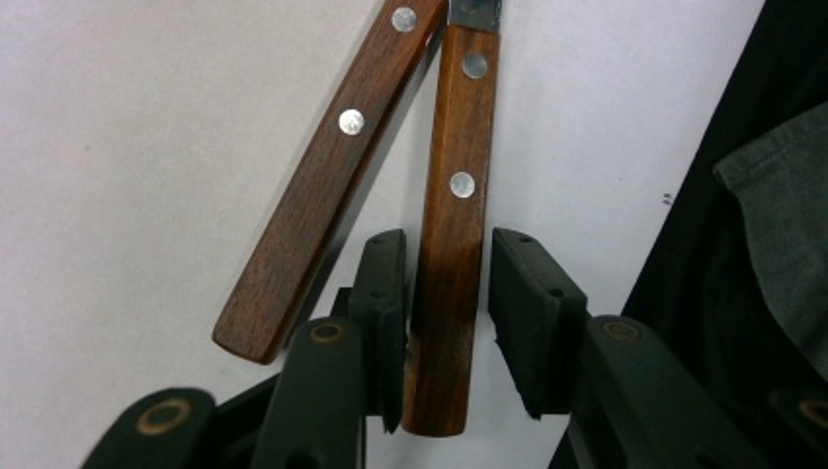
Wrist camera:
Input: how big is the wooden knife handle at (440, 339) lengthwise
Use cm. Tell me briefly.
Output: At its longest, the wooden knife handle at (440, 339) measures roughly 9 cm.
